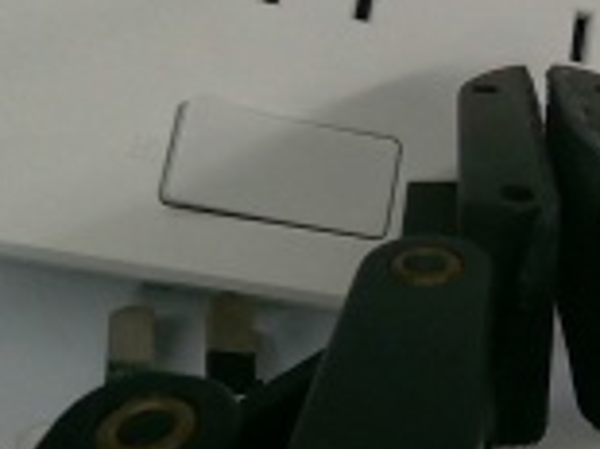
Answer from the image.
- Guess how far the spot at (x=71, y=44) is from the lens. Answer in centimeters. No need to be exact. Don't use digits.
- Twelve centimetres.
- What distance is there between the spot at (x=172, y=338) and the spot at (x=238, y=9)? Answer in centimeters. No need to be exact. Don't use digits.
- Five centimetres.
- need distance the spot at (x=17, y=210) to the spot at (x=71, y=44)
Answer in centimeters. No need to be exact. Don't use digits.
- Two centimetres.
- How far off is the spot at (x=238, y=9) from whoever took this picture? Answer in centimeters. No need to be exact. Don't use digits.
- Twelve centimetres.
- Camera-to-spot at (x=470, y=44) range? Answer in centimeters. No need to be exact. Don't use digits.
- Eleven centimetres.
